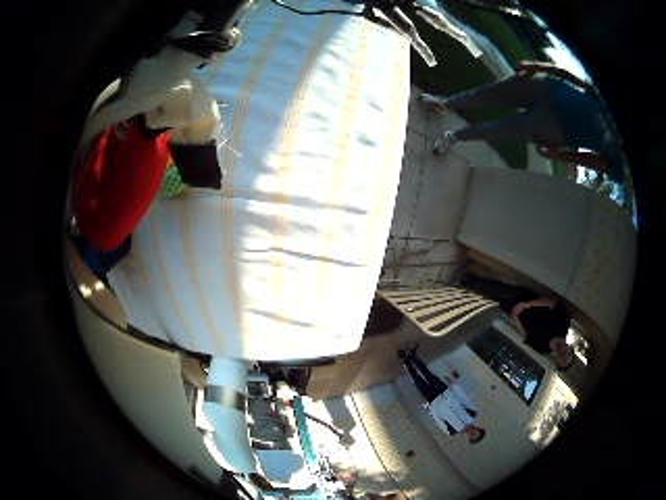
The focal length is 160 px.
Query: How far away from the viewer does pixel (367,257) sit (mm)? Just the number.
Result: 234
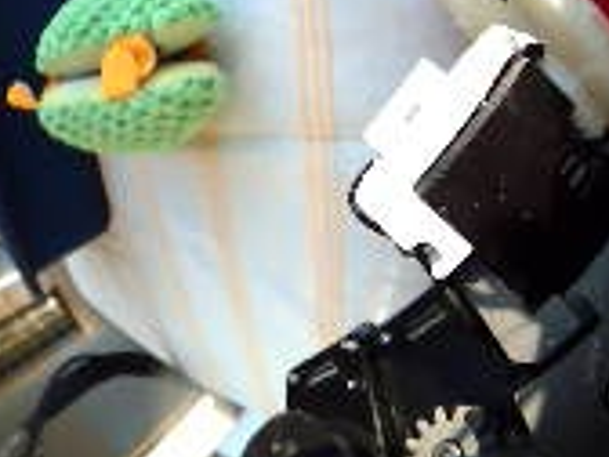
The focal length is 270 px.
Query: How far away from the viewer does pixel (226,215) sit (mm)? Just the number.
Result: 155
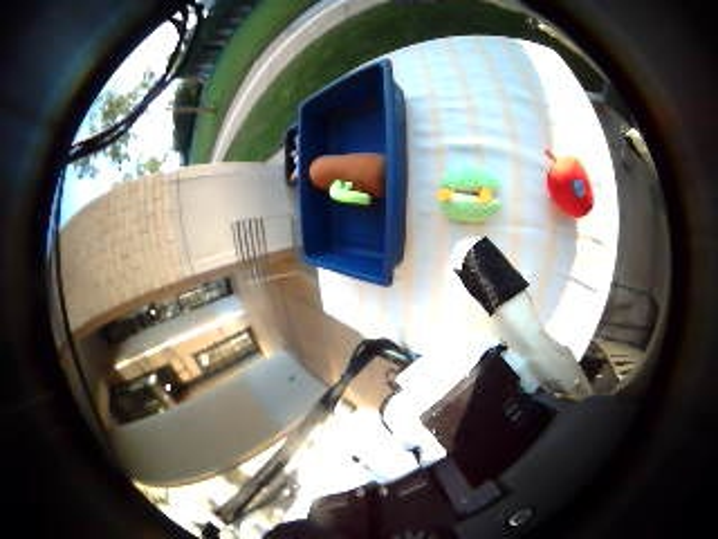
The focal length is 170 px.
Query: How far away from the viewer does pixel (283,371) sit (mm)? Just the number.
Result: 3287
